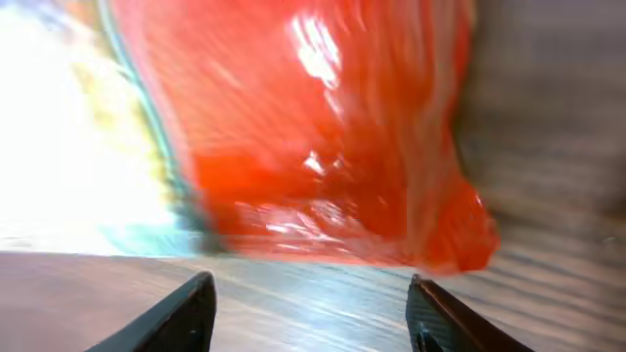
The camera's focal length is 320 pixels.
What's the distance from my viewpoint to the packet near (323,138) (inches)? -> 3.7 inches
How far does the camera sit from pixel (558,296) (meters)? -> 0.101 meters
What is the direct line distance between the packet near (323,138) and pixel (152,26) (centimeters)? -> 5.9 centimeters
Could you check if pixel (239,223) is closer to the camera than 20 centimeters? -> yes
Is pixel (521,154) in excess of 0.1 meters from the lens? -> no
